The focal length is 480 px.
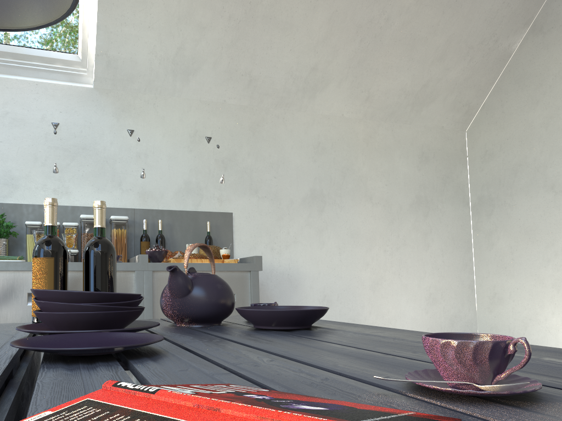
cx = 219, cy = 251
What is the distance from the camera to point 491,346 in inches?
16.7

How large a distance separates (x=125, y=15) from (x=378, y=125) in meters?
2.35

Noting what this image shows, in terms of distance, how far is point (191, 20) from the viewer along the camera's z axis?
334 cm

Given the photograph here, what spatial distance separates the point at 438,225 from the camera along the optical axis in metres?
4.42

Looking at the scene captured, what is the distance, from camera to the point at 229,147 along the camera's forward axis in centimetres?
382

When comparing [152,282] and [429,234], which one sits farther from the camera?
[429,234]

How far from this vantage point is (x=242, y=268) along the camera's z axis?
10.4 feet

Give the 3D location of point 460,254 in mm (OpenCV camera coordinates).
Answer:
(2227, 25, 4472)

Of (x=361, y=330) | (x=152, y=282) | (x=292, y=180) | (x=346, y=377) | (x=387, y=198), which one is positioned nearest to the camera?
(x=346, y=377)

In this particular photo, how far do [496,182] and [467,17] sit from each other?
4.65 ft

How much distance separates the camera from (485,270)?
14.4ft

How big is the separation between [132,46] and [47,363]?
317 cm

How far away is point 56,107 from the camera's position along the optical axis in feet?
11.2

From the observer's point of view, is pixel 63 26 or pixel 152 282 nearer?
pixel 152 282

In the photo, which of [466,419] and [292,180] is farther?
[292,180]

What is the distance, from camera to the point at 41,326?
1070 millimetres

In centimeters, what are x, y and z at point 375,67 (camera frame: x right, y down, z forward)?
(127, -150, 392)

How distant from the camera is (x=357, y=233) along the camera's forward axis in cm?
413

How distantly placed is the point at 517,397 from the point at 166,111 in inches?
138

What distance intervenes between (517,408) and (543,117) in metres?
4.37

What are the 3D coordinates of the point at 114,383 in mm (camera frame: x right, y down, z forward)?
(-84, 103, 373)

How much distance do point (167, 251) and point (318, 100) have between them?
196 cm

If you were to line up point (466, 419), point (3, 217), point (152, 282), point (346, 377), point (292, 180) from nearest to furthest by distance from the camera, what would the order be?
point (466, 419)
point (346, 377)
point (152, 282)
point (3, 217)
point (292, 180)
